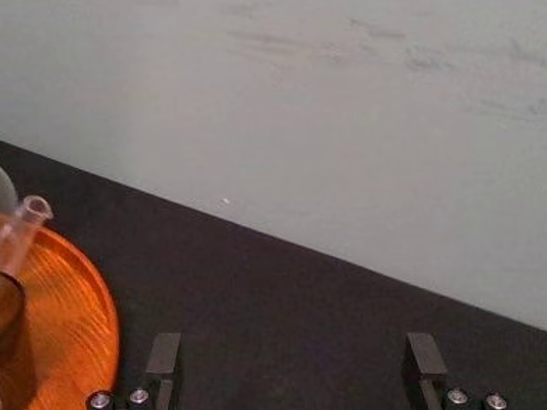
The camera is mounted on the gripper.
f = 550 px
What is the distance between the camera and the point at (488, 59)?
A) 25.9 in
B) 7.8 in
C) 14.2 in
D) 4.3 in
C) 14.2 in
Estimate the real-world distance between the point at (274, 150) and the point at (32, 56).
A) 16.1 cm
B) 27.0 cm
B) 27.0 cm
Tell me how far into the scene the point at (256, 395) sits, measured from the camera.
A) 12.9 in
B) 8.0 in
A) 12.9 in
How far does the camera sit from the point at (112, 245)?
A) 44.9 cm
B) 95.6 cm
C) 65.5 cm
A) 44.9 cm
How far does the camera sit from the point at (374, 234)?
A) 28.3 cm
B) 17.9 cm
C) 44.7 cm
C) 44.7 cm
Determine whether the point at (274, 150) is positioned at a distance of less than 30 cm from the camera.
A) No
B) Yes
A) No
